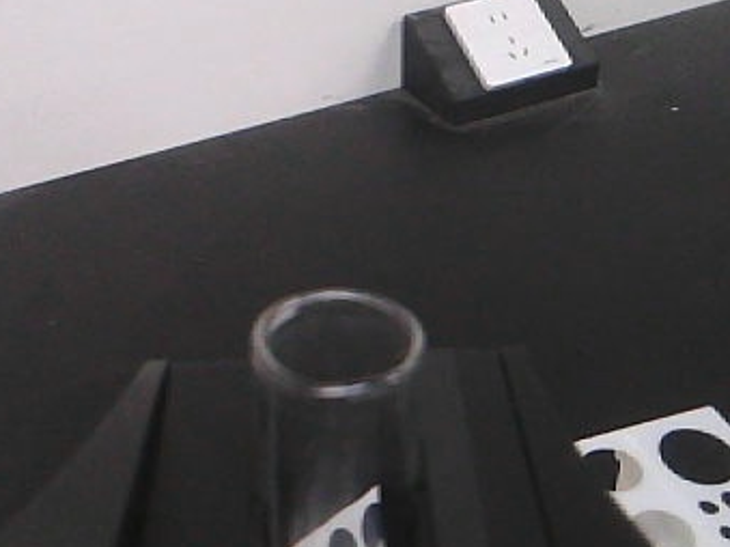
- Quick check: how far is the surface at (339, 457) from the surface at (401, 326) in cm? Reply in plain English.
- My estimate is 1.3cm.
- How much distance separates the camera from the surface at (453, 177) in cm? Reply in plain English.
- It's roughly 80.2cm from the lens.
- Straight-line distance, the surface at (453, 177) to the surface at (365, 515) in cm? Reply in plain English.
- Roughly 71.2cm.
